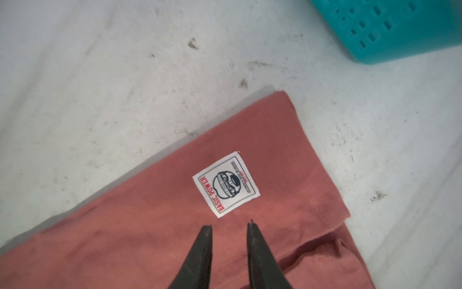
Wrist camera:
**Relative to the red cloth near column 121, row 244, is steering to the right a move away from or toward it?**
away from

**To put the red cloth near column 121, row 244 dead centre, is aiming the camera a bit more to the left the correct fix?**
yes

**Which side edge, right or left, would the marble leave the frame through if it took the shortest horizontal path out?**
left

